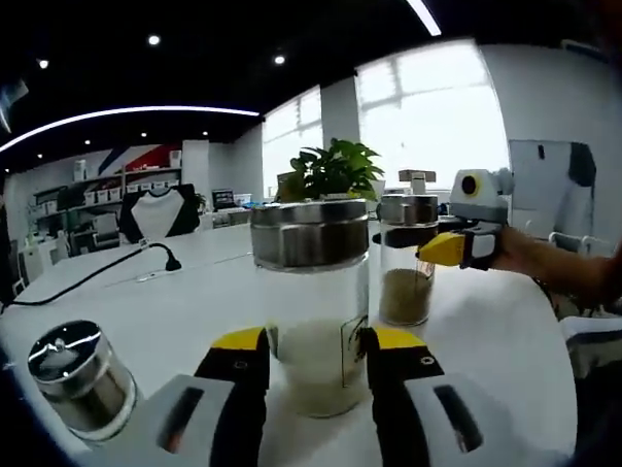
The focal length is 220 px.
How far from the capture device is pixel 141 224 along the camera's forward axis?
0.851 metres

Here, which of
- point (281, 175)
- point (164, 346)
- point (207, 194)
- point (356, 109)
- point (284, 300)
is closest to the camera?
point (284, 300)

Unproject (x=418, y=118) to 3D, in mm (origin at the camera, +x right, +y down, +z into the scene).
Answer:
(1151, -1254, 1896)

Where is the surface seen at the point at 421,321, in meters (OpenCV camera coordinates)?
(0.107, 0.086, 0.179)

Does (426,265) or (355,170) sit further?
(355,170)

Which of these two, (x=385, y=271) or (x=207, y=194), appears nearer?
(x=385, y=271)

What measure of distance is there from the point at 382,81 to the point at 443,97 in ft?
2.653

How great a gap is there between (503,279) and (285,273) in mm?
338

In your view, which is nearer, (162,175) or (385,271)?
(385,271)

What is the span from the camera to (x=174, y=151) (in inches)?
151.68

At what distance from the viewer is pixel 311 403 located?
9.3 centimetres

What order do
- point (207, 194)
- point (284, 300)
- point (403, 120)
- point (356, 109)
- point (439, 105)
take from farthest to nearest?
1. point (207, 194)
2. point (356, 109)
3. point (403, 120)
4. point (439, 105)
5. point (284, 300)

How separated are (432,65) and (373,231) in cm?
231.9

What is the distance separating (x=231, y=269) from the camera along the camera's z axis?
392mm

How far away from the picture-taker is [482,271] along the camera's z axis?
272mm

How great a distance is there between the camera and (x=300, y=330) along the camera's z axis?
0.277 feet

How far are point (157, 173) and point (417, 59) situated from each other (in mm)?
5036

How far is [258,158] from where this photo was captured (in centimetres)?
416.1

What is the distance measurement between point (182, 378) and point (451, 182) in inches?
92.20

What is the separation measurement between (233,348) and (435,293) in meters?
0.250

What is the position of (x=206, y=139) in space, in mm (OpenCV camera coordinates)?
(-2518, -2227, 4409)

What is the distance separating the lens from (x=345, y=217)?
0.266 ft

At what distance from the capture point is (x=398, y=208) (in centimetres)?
16.5
